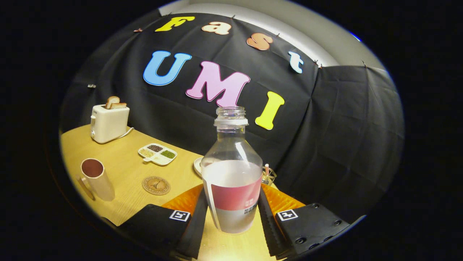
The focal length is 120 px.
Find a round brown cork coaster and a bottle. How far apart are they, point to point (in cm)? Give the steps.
Round brown cork coaster: pixel (154, 184), depth ≈ 25.7 cm
Bottle: pixel (232, 161), depth ≈ 9.5 cm
Difference in the image plane ≈ 26.5 cm
Depth difference = 25.7 − 9.5 = 16.2 cm
Total distance = √(difference in the image plane² + depth difference²) = √(26.5² + 16.2²) = 31.1 cm
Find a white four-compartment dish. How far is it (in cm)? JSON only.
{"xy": [158, 158], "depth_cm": 38.3}
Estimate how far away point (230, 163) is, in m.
0.095
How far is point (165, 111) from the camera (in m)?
0.656
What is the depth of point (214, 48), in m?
0.604
